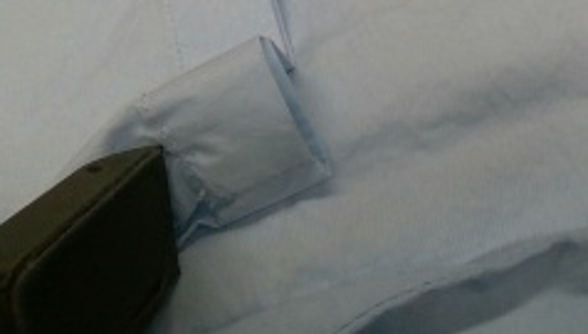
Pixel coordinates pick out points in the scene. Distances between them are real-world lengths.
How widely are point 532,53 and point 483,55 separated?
0.013 m

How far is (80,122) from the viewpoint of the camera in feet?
0.444

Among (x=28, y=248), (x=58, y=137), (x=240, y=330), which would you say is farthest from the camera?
(x=58, y=137)

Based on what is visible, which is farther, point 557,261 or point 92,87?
point 92,87

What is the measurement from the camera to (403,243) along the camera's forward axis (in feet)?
0.325

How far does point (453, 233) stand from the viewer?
99mm

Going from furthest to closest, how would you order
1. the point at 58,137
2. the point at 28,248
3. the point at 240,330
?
the point at 58,137 > the point at 240,330 > the point at 28,248

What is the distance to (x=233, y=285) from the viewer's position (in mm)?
99

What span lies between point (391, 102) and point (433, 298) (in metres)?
0.046

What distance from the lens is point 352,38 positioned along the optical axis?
0.462 feet

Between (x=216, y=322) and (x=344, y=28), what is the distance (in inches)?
3.37

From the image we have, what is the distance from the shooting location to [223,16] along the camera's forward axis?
15.0 cm

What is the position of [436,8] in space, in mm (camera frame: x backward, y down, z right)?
(-146, -45, 40)

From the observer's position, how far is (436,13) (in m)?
0.144

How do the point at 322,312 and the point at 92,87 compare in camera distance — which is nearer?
the point at 322,312

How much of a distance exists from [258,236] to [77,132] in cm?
5.6

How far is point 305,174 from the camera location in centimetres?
10.4

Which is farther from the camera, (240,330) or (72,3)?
(72,3)

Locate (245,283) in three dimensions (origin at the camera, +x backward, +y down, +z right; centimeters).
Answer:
(-9.9, 2.0, -0.8)

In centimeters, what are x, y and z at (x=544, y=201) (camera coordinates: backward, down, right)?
(-10.1, 0.7, 5.0)

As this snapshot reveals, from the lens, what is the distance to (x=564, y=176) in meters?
0.105
